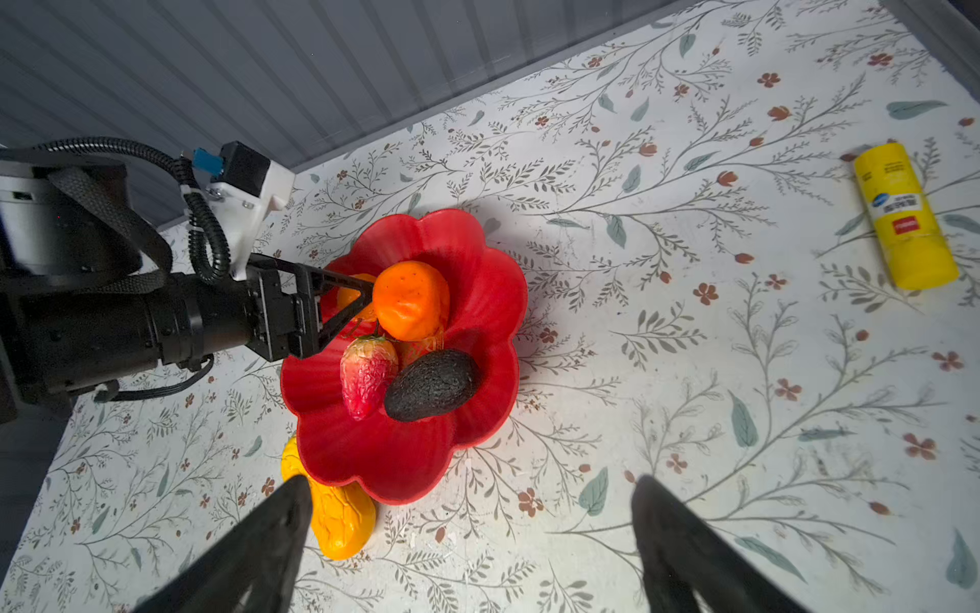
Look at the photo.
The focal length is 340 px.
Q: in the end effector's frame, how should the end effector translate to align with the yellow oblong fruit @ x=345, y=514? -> Left 101 millimeters, then down 181 millimeters
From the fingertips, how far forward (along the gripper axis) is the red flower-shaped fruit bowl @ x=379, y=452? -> 154 millimeters
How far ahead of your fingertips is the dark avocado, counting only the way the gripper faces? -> 158 millimeters
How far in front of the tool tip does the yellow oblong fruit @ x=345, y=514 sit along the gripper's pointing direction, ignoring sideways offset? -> 113 millimeters
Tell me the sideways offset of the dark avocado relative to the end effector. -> Left 27 millimeters
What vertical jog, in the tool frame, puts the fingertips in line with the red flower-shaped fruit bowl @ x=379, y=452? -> Down 163 millimeters
